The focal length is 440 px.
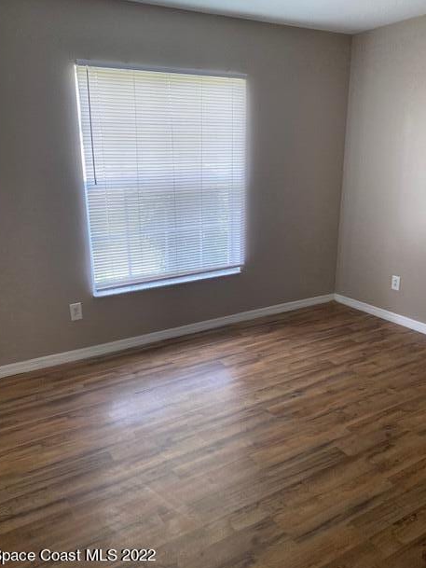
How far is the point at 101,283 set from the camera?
3.14 metres

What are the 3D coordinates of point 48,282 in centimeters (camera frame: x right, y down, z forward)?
(-111, -1, 297)

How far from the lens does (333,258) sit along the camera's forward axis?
4.25 metres

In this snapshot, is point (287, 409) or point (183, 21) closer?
point (287, 409)

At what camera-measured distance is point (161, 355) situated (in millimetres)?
3224

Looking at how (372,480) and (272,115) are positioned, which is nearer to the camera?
(372,480)

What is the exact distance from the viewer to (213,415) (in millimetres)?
2481

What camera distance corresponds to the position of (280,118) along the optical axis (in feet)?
11.8

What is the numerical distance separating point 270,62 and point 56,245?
215 centimetres

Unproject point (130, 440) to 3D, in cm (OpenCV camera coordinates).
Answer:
(-43, 81, 227)

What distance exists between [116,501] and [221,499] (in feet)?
1.45

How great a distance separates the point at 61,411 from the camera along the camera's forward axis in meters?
2.54

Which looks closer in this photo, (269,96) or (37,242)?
(37,242)

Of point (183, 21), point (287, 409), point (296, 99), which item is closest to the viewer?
point (287, 409)

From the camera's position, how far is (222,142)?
3.36 m

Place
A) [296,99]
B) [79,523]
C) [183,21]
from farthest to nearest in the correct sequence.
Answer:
[296,99] → [183,21] → [79,523]

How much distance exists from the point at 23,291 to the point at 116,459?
4.43 feet

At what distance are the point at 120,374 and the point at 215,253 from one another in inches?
48.3

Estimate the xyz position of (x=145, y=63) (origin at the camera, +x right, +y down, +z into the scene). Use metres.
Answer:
(-0.45, -1.47, 2.95)

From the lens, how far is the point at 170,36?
9.84ft

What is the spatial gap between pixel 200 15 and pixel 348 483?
305cm

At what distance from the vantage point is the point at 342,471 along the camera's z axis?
203 cm

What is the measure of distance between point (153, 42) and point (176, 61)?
0.20 m
